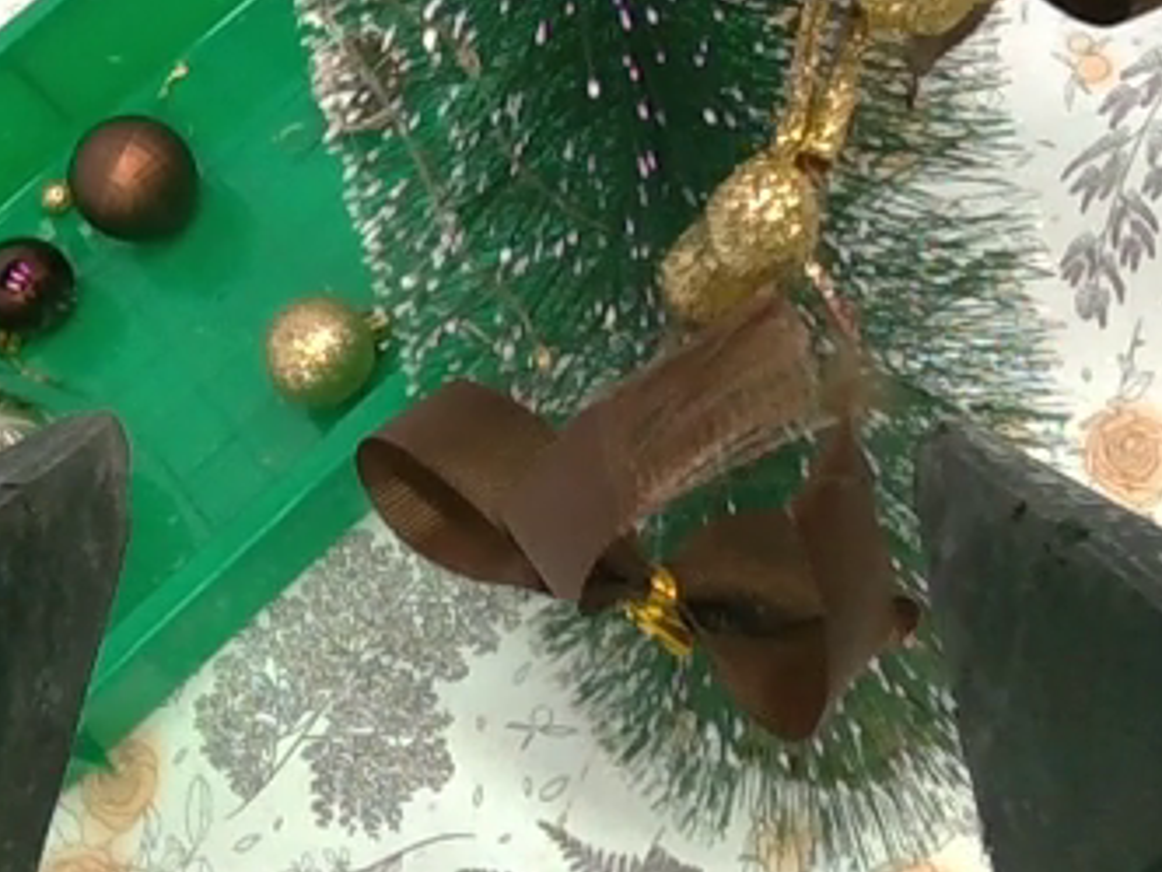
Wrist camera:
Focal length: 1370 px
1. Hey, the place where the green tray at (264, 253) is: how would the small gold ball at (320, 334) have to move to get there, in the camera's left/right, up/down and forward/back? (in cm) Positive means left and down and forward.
(3.1, -2.8, 6.4)
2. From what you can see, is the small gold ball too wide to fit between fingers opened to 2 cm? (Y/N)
Y
